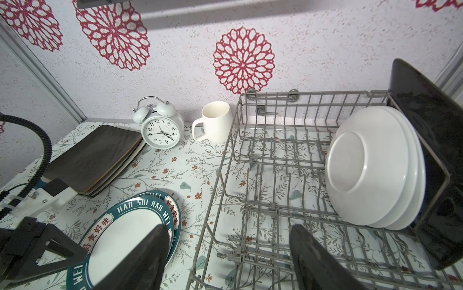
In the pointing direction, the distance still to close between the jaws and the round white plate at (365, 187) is 12 cm.
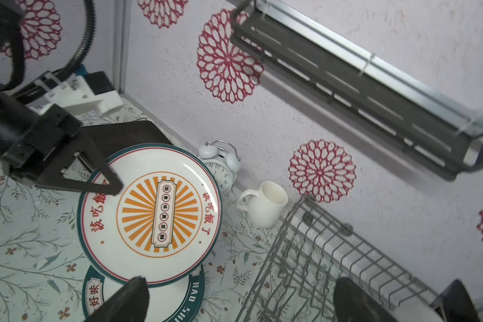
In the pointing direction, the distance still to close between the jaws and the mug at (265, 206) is 37 cm.
